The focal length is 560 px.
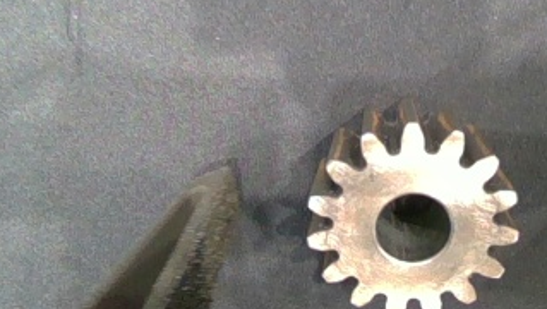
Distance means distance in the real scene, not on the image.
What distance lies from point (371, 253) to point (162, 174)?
0.056m

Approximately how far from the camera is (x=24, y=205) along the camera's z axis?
0.147 m

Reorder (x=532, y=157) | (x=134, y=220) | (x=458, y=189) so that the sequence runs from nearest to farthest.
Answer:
(x=458, y=189) < (x=532, y=157) < (x=134, y=220)

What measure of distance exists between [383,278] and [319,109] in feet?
0.135

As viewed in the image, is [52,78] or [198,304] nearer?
[198,304]

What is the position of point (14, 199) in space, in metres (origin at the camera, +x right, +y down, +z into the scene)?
(-0.061, 0.012, 0.147)

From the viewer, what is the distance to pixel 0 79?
13.8cm

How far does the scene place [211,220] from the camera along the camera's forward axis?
0.367ft

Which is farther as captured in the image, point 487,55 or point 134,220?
point 134,220

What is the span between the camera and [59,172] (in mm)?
143

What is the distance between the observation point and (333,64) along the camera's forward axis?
12.3 cm

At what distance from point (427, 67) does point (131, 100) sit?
66 millimetres

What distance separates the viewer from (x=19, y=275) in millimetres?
154

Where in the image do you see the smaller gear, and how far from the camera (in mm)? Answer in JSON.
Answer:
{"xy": [412, 230], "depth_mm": 125}

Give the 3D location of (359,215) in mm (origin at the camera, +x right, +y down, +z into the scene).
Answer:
(16, 12, 105)

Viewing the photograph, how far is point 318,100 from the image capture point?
12.6 centimetres

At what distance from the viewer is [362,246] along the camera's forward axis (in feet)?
0.349

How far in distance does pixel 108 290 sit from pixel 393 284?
52 millimetres
